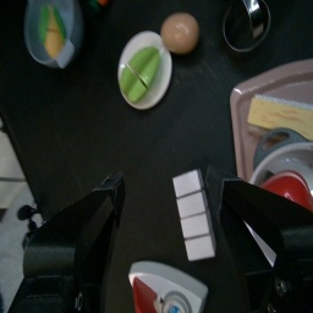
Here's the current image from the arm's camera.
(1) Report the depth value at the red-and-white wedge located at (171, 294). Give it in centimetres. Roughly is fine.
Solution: The estimated depth of the red-and-white wedge located at (171, 294) from the camera is 29 centimetres.
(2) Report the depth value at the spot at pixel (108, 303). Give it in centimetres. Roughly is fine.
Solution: The estimated depth of the spot at pixel (108, 303) from the camera is 35 centimetres.
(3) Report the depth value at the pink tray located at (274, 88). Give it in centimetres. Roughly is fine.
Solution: The estimated depth of the pink tray located at (274, 88) from the camera is 27 centimetres.
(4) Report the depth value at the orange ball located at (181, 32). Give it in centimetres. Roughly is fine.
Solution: The estimated depth of the orange ball located at (181, 32) from the camera is 30 centimetres.
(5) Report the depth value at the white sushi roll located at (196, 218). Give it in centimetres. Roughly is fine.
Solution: The estimated depth of the white sushi roll located at (196, 218) from the camera is 27 centimetres.
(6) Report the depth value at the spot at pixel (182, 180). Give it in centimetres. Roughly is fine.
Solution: The estimated depth of the spot at pixel (182, 180) from the camera is 28 centimetres.
